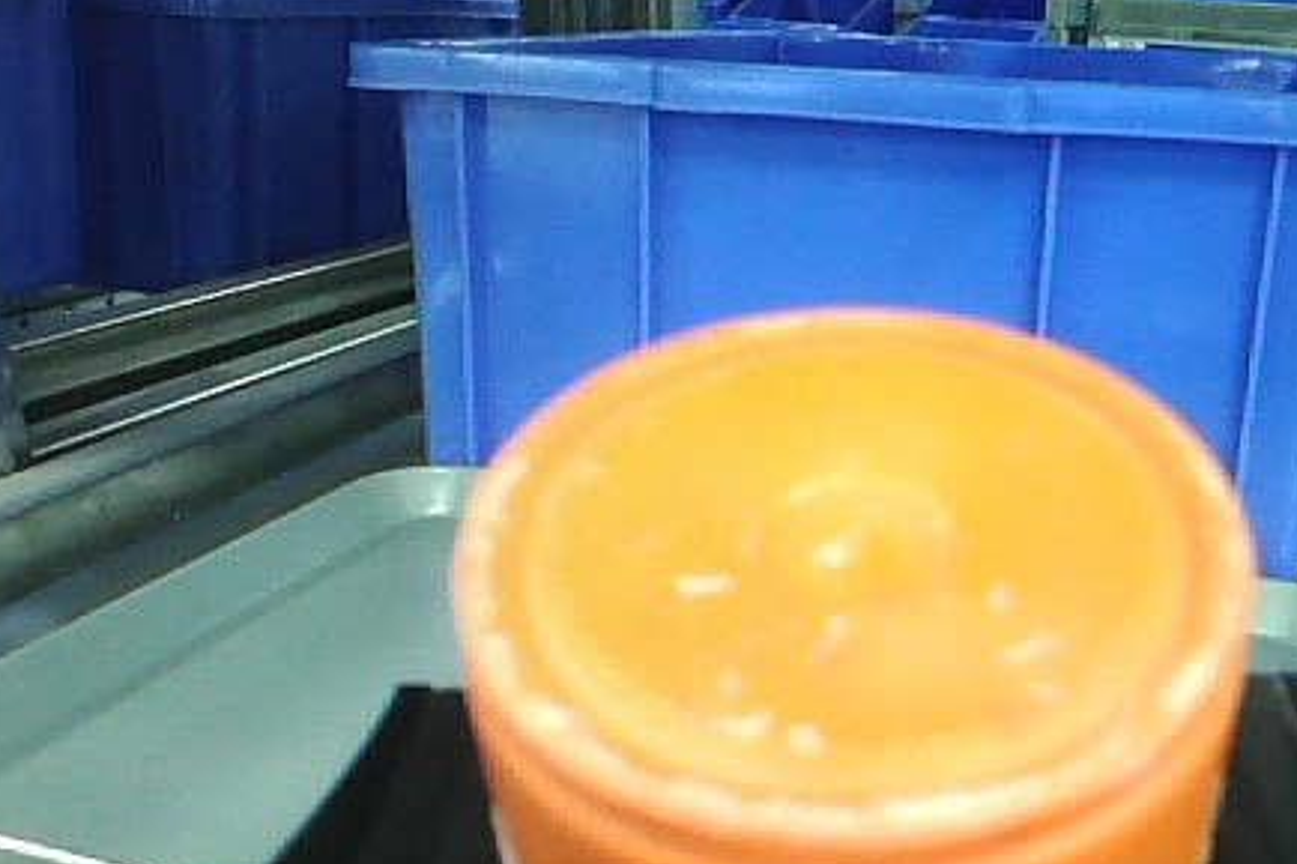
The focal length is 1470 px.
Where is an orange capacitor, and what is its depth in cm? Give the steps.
Pixel: (853, 698)
Edge pixels: (470, 724), (1235, 724)
Span in the image = 1235 − 470 = 765 px
Actual span ≈ 4.2 cm
Depth = focal length × actual span ÷ span in the image = 1470 × 4.2 ÷ 765 = 8.1 cm
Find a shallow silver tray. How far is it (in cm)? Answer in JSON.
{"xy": [213, 665], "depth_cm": 42.0}
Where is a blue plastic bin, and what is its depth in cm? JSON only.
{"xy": [898, 216], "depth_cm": 49.3}
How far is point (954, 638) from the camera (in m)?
0.08
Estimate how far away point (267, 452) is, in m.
0.60
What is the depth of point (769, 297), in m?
0.51
